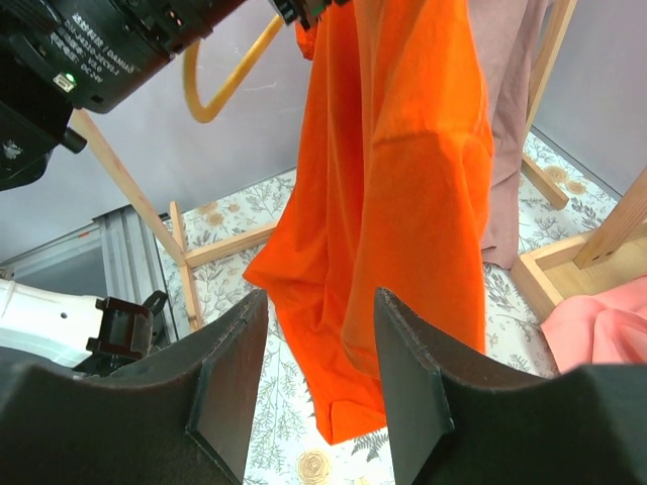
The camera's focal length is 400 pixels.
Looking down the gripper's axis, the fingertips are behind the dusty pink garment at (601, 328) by 5.4 in.
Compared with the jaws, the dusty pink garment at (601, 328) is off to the right.
